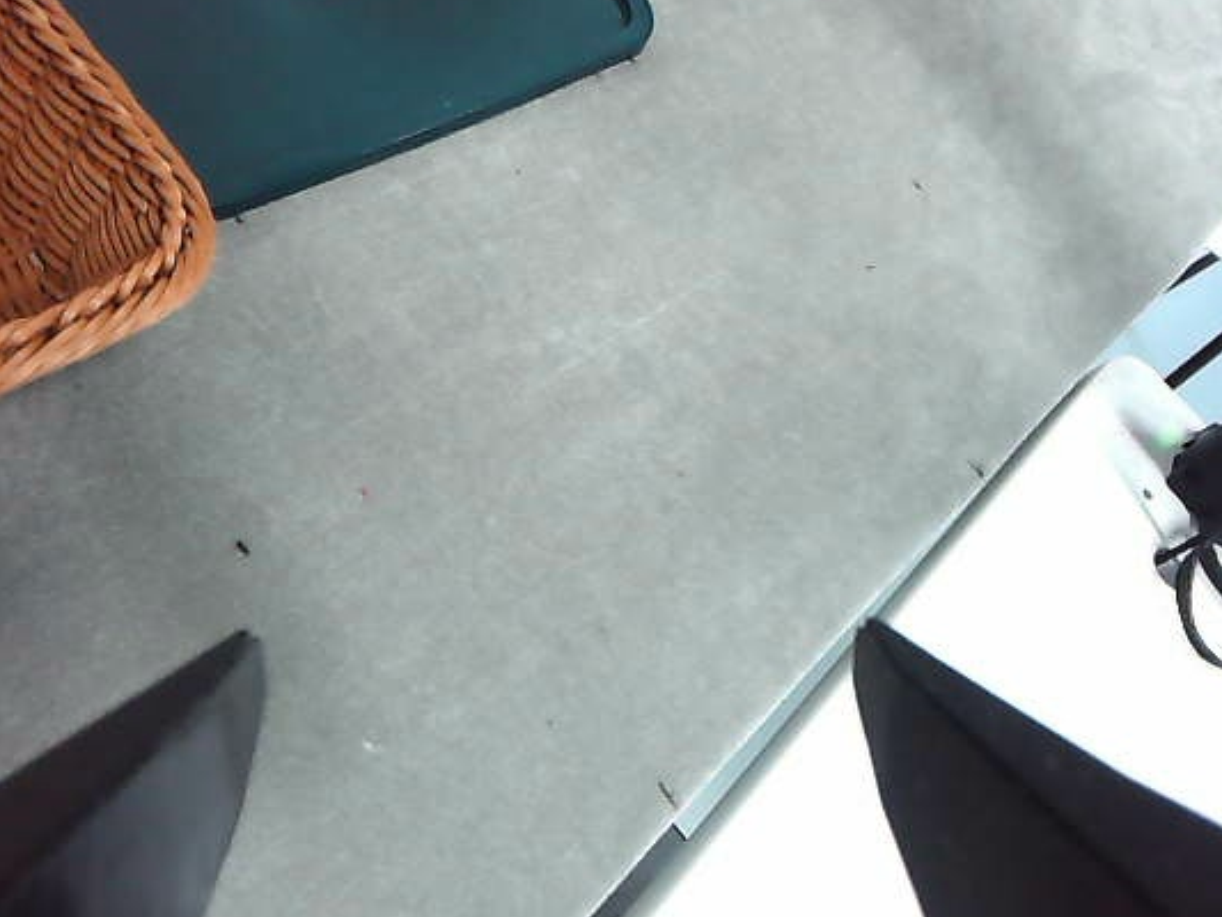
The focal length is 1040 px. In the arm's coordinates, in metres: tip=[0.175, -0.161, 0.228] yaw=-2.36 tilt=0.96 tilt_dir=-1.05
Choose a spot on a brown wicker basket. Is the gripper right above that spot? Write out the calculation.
Brown wicker basket: at (28, 221)
Where the gripper would land: (309, 887)
Gap right in the picture ≈ -0.114 m
Gap up in the picture ≈ 0.182 m
Picture right, in the arm's axes = (cos(yaw), sin(yaw)) = (cos(-2.36), sin(-2.36)) = (-0.710, -0.704)
Picture up, in the arm's axes = (-sin(yaw), cos(yaw)) = (0.704, -0.710)
Move = gap right * picture right + gap up * picture up = -0.114 * (-0.710, -0.704) + 0.182 * (0.704, -0.710) = (0.209, -0.049) m
New position = tip + move = (0.175, -0.161) + (0.209, -0.049) = (0.384, -0.210) m
Length of the move = sqrt(0.209^2 + (-0.049)^2) = 0.215 m
Lined up (within 0.02 m)? 0.215 >= 0.02, so no
